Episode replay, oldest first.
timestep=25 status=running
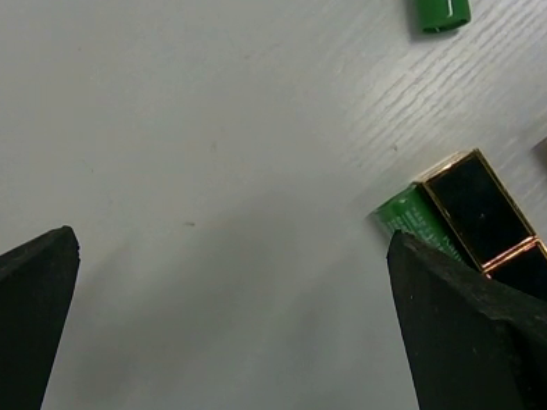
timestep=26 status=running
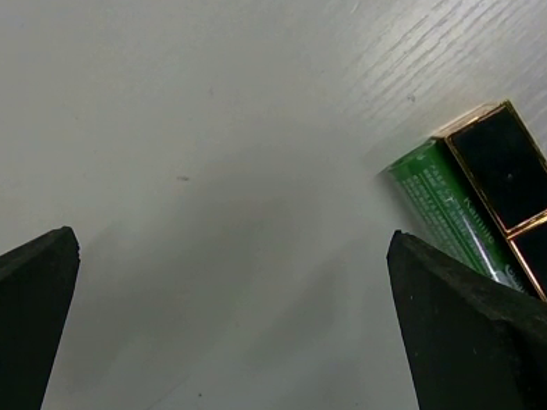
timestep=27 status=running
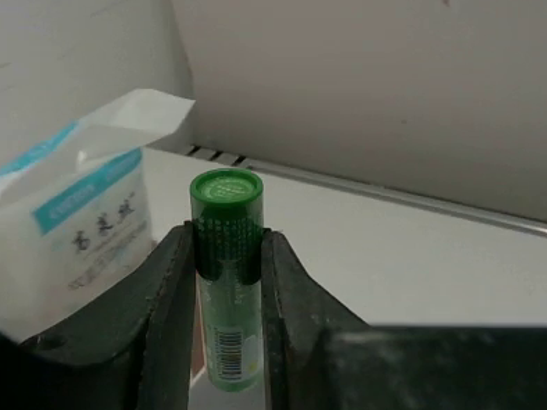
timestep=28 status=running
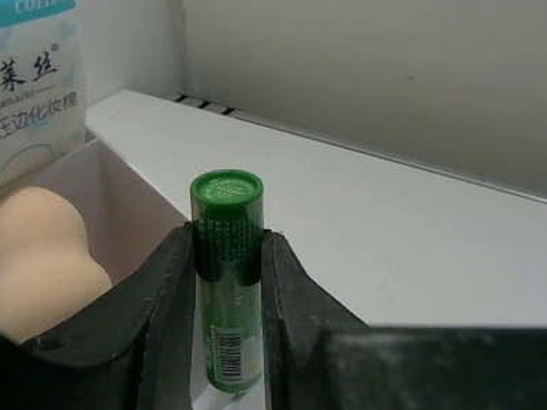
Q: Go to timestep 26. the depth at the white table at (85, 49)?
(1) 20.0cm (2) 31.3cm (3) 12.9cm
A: (1) 20.0cm
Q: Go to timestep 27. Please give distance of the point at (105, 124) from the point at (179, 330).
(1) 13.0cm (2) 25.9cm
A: (1) 13.0cm
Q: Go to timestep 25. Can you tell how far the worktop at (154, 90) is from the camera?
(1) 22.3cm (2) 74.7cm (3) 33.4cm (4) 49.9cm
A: (1) 22.3cm
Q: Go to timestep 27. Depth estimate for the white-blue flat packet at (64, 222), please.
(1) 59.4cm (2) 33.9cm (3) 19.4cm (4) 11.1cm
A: (3) 19.4cm
